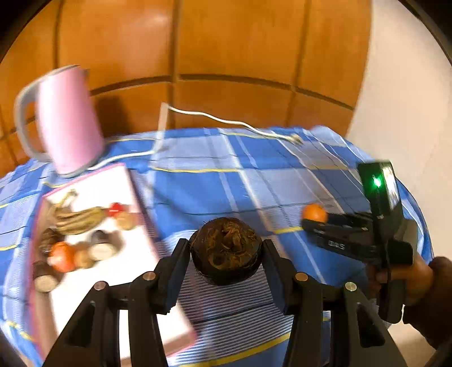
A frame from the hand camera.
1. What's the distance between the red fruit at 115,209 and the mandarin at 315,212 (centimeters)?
around 28.6 centimeters
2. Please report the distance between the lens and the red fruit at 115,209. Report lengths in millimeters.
around 200 millimeters
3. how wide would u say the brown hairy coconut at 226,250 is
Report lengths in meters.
around 0.044 meters
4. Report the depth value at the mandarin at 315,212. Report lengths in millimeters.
around 238 millimeters
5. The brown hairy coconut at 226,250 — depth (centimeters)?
around 9.5 centimeters
